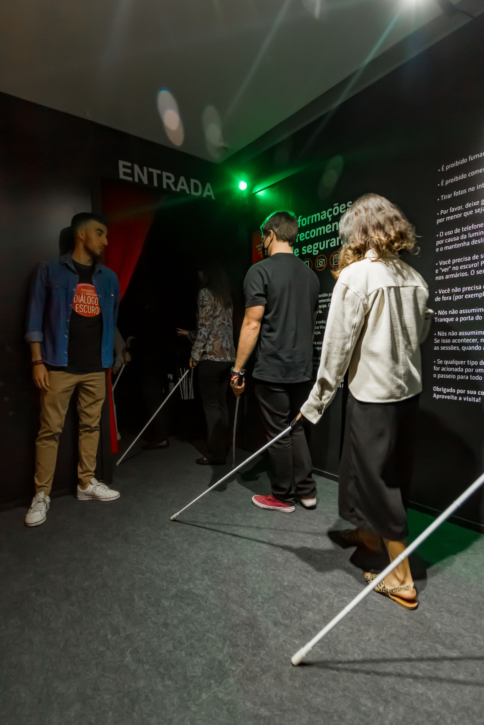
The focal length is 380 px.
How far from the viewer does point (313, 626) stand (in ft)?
4.63

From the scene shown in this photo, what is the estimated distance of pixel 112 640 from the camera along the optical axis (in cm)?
135

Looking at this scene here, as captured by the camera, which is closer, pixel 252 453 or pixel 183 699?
pixel 183 699

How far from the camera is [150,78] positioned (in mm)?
2602

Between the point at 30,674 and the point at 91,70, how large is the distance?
10.6 feet

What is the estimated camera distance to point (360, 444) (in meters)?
1.51

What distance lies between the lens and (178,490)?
2689 millimetres

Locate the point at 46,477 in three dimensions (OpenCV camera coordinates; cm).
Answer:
(-125, 74, 240)

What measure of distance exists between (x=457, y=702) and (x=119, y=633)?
1.12 metres

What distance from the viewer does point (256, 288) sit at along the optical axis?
227 cm

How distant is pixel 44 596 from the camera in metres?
1.60

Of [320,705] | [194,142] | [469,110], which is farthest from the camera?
[194,142]

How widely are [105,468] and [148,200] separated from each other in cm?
257

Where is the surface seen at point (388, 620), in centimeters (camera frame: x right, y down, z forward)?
(56, 99, 144)

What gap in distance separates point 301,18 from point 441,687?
319cm

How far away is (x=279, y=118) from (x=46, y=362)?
2.72 meters

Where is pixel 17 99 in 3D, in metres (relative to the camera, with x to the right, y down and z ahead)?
(-1.42, -1.66, 2.38)

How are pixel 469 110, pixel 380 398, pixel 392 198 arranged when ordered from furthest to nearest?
pixel 392 198 > pixel 469 110 > pixel 380 398

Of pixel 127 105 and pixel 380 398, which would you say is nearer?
pixel 380 398

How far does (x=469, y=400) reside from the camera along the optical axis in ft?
6.93

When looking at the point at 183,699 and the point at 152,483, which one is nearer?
the point at 183,699

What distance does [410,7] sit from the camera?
2139mm

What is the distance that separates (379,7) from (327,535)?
298cm
